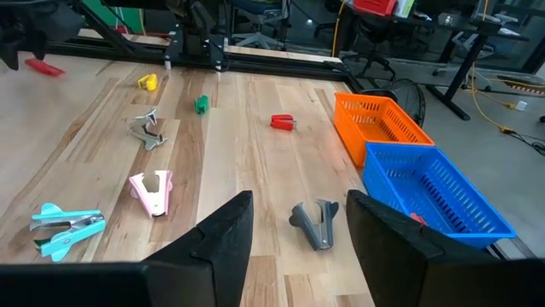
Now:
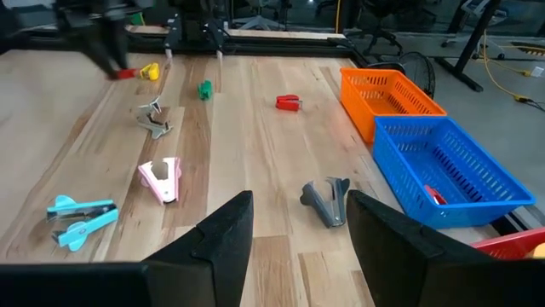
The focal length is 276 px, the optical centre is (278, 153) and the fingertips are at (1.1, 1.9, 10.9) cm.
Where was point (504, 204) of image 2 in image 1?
[486, 236]
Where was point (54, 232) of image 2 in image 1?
[36, 241]
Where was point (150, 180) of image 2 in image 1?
[140, 192]
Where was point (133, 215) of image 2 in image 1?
[120, 227]
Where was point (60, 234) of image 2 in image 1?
[43, 244]
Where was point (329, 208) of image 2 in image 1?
[317, 230]
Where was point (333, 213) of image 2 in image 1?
[321, 236]
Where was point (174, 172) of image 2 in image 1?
[165, 185]
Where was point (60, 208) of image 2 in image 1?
[46, 216]
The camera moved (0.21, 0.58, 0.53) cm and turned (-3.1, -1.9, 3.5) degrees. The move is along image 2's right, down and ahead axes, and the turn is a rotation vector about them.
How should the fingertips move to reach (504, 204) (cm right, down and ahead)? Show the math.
Match in image 1: (486, 236)
Lens distortion: small
With the camera's turn undone = (486, 236) rotated by (3.1, 1.9, -3.5) degrees = (502, 209)
Disparity in y = 209 - 204 = 5 px, too small to triangulate
Depth ≈ 26.0 cm
Right of the camera ≈ 21.6 cm
Down from the camera ≈ 4.8 cm
From the fingertips = (right, down, depth) - fingertips = (21.6, 4.8, 26.0) - (1.1, 1.9, 10.9) = (20.5, 2.9, 15.1) cm
Is that point where the fingertips would close? no
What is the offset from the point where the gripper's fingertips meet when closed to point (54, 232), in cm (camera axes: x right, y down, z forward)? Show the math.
Match in image 1: (36, 241)
Lens distortion: small
With the camera's turn undone = (36, 241) rotated by (3.1, 1.9, -3.5) degrees = (61, 236)
Disparity in x = 61 - 54 = 7 px, too small to triangulate
Depth ≈ 23.8 cm
Right of the camera ≈ -19.6 cm
Down from the camera ≈ 6.9 cm
From the fingertips = (right, down, depth) - fingertips = (-19.6, 6.9, 23.8) - (1.1, 1.9, 10.9) = (-20.7, 5.0, 12.9) cm
Is that point where the fingertips would close? no
